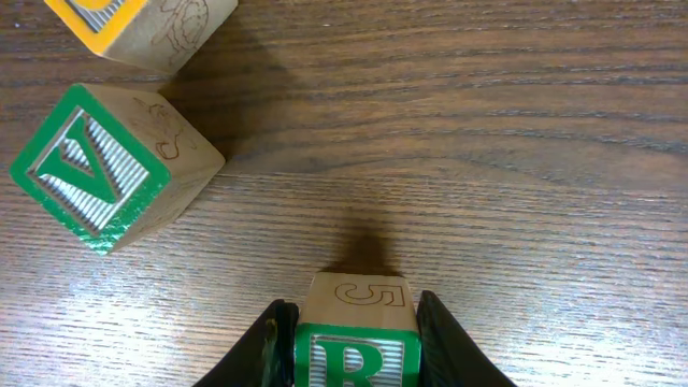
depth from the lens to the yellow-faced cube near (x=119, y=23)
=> 74 mm
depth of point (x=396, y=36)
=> 99 mm
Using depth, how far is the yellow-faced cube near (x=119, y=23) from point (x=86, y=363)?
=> 124 mm
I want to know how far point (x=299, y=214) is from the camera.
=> 111 mm
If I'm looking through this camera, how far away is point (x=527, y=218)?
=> 105 mm
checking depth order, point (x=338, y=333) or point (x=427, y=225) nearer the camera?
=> point (x=338, y=333)
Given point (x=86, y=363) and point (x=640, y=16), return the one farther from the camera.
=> point (x=86, y=363)
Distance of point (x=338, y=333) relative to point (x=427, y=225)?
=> 46 mm
